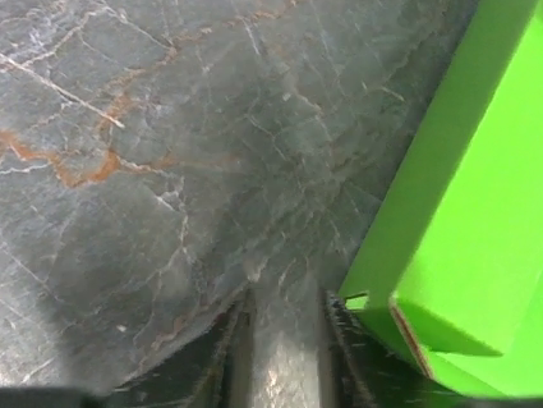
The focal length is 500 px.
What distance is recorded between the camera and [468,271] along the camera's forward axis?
88mm

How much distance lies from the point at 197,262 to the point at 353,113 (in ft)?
0.239

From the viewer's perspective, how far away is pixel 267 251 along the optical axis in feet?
0.515

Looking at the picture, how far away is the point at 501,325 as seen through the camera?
0.285ft

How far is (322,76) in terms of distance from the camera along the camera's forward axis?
16.8 cm

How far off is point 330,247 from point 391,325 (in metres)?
0.072

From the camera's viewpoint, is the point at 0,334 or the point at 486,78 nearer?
the point at 486,78

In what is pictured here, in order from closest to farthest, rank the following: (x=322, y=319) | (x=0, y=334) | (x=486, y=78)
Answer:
1. (x=486, y=78)
2. (x=0, y=334)
3. (x=322, y=319)

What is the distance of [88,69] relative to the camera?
0.143 meters

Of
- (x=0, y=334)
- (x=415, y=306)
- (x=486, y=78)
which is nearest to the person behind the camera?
(x=415, y=306)

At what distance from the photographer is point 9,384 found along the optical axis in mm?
129

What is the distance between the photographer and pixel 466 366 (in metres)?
0.174

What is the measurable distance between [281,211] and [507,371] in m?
0.107

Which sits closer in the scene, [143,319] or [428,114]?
[143,319]

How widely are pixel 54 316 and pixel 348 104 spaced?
0.112 metres

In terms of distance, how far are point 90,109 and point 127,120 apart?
0.033 ft

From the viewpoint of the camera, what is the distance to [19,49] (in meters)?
0.137

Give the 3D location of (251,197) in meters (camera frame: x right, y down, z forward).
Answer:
(-0.006, -0.002, 0.156)

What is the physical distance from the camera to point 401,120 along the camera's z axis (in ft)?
0.585

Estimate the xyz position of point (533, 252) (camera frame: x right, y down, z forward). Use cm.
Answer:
(4.8, 0.9, 9.0)

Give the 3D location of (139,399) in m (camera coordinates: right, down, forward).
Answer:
(-0.020, 0.030, 0.074)

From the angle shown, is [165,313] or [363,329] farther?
[165,313]

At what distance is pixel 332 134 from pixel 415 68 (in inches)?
1.70
